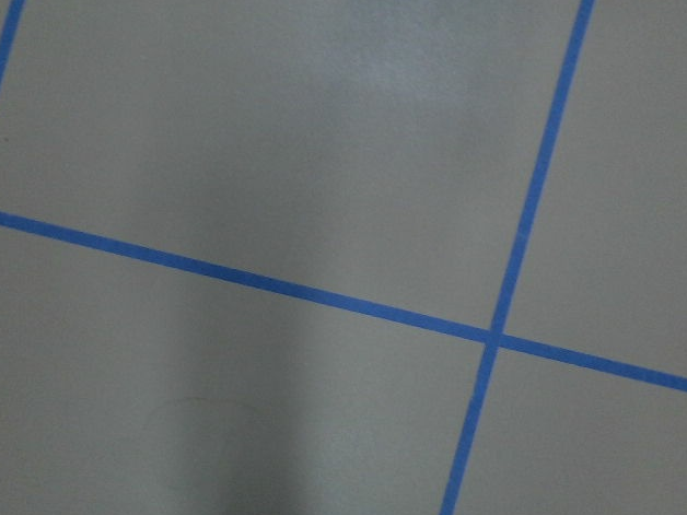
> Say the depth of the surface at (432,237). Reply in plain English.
In camera coordinates, the surface at (432,237) has a depth of 0.369 meters.
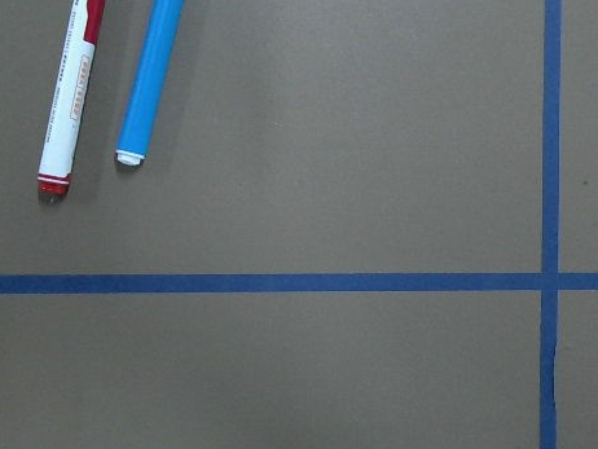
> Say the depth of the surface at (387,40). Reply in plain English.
In camera coordinates, the surface at (387,40) has a depth of 0.333 meters.
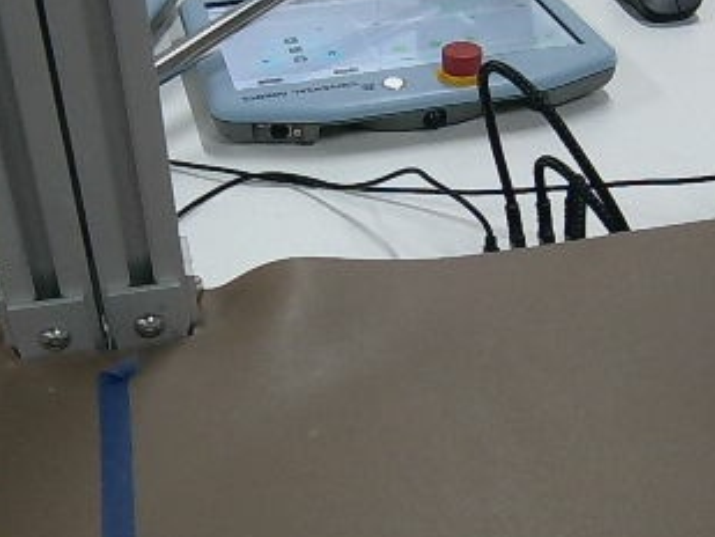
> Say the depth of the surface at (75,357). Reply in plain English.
In camera coordinates, the surface at (75,357) has a depth of 0.393 meters.
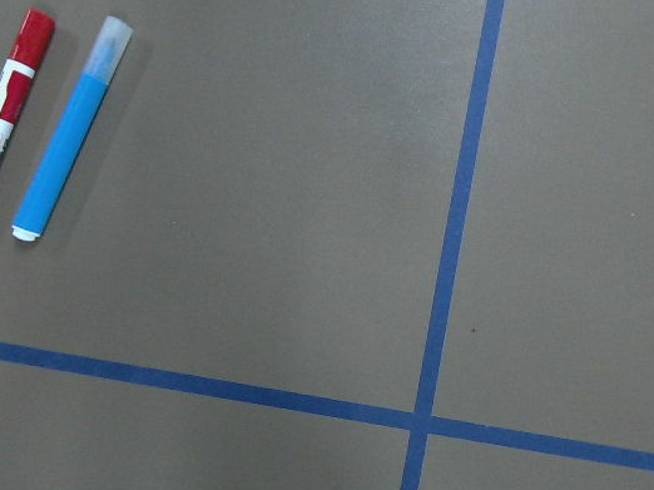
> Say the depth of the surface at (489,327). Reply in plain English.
In camera coordinates, the surface at (489,327) has a depth of 0.331 meters.
